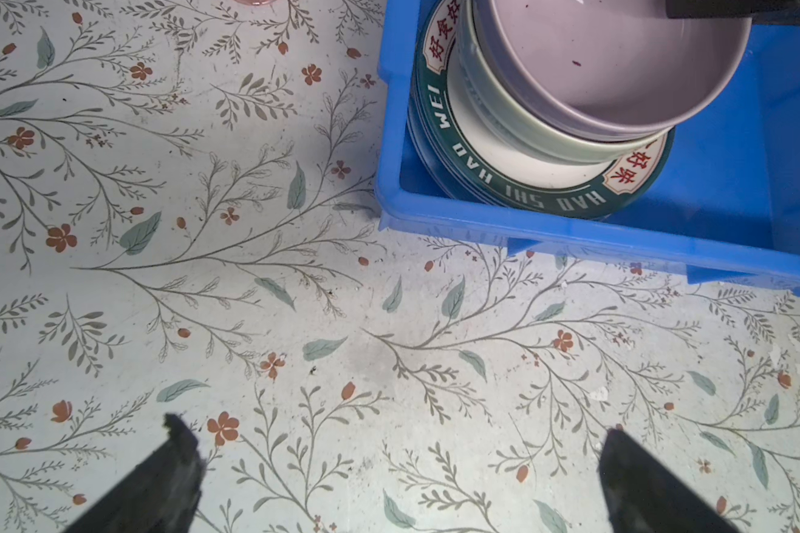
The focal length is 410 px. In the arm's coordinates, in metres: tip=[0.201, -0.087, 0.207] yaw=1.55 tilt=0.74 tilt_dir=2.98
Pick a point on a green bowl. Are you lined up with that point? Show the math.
Green bowl: pixel (523, 129)
Spot straight below the gripper: (352, 381)
Offset right in the image ≈ 0.088 m
Offset up in the image ≈ 0.131 m
Image right, in the arm's axes = (cos(yaw), sin(yaw)) = (cos(1.55), sin(1.55)) = (0.021, 1.000)
Image up, in the arm's axes = (-sin(yaw), cos(yaw)) = (-1.000, 0.021)
Move = offset right * image right + offset up * image up = 0.088 * (0.021, 1.000) + 0.131 * (-1.000, 0.021) = (-0.129, 0.091) m
New position = tip + move = (0.201, -0.087) + (-0.129, 0.091) = (0.072, 0.004) m
Distance to move = sqrt((-0.129)^2 + 0.091^2) = 0.158 m
Lined up (within 0.02 m)? 0.158 >= 0.02, so no
